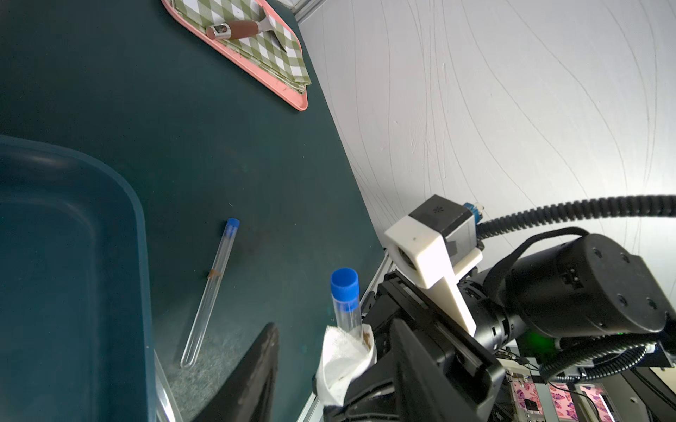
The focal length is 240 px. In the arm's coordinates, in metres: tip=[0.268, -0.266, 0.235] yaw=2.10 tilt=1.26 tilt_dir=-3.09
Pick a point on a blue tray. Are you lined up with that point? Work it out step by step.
Blue tray: at (76, 331)
Going straight down, the gripper lands at: (157, 346)
Offset right in the image ~ -0.035 m
Offset up in the image ~ 0.010 m
Image right, in the arm's axes = (cos(yaw), sin(yaw)) = (cos(2.10), sin(2.10)) = (-0.505, 0.863)
Image up, in the arm's axes = (-sin(yaw), cos(yaw)) = (-0.863, -0.505)
Move = offset right * image right + offset up * image up = -0.035 * (-0.505, 0.863) + 0.010 * (-0.863, -0.505) = (0.009, -0.035) m
Target = tip + move = (0.268, -0.266) + (0.009, -0.035) = (0.277, -0.301) m
Distance to move = sqrt(0.009**2 + (-0.035)**2) = 0.036 m
Lined up (within 0.02 m)? 0.036 >= 0.02, so no
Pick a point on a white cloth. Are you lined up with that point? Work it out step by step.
White cloth: at (348, 356)
Going straight down, the gripper lands at: (157, 346)
Offset right in the image ~ 0.056 m
Offset up in the image ~ -0.006 m
Image right, in the arm's axes = (cos(yaw), sin(yaw)) = (cos(2.10), sin(2.10)) = (-0.505, 0.863)
Image up, in the arm's axes = (-sin(yaw), cos(yaw)) = (-0.863, -0.505)
Move = offset right * image right + offset up * image up = 0.056 * (-0.505, 0.863) + (-0.006) * (-0.863, -0.505) = (-0.023, 0.051) m
Target = tip + move = (0.268, -0.266) + (-0.023, 0.051) = (0.245, -0.215) m
Distance to move = sqrt((-0.023)**2 + 0.051**2) = 0.056 m
Lined up (within 0.02 m)? 0.056 >= 0.02, so no
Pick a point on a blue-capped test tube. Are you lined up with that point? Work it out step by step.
Blue-capped test tube: at (198, 330)
Going straight down, the gripper lands at: (157, 346)
Offset right in the image ~ 0.060 m
Offset up in the image ~ 0.017 m
Image right, in the arm's axes = (cos(yaw), sin(yaw)) = (cos(2.10), sin(2.10)) = (-0.505, 0.863)
Image up, in the arm's axes = (-sin(yaw), cos(yaw)) = (-0.863, -0.505)
Move = offset right * image right + offset up * image up = 0.060 * (-0.505, 0.863) + 0.017 * (-0.863, -0.505) = (-0.045, 0.043) m
Target = tip + move = (0.268, -0.266) + (-0.045, 0.043) = (0.223, -0.223) m
Distance to move = sqrt((-0.045)**2 + 0.043**2) = 0.062 m
Lined up (within 0.02 m)? 0.062 >= 0.02, so no
